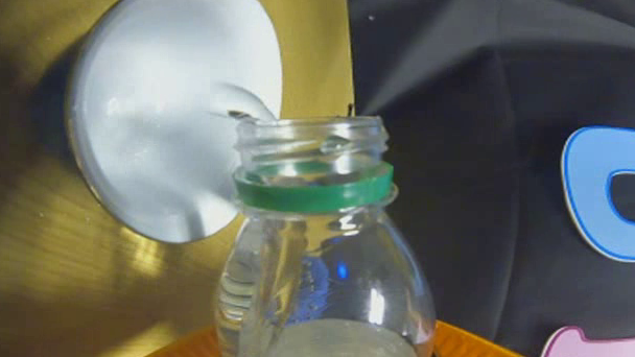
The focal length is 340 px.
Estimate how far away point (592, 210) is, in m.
0.418
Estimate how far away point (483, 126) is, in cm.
54.6
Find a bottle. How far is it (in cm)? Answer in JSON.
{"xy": [324, 304], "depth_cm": 8.4}
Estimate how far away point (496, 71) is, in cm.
53.2
